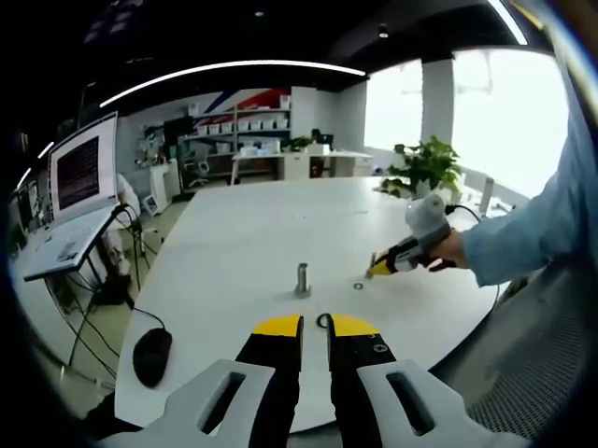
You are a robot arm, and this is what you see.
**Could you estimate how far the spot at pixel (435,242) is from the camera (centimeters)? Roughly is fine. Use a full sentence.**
The distance from the camera to the spot at pixel (435,242) is 28 cm.

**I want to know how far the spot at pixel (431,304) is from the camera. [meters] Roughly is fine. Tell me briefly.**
The spot at pixel (431,304) sits 0.33 m from the camera.

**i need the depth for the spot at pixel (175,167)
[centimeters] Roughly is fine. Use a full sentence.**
The spot at pixel (175,167) lies at roughly 300 cm from the camera.

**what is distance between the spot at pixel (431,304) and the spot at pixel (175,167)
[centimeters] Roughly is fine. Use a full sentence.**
As the crow flies, the spot at pixel (431,304) to the spot at pixel (175,167) is 410 cm.

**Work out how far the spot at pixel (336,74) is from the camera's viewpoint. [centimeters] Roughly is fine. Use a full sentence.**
The camera is separated from the spot at pixel (336,74) by 420 cm.

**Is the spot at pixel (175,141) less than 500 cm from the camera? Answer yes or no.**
yes

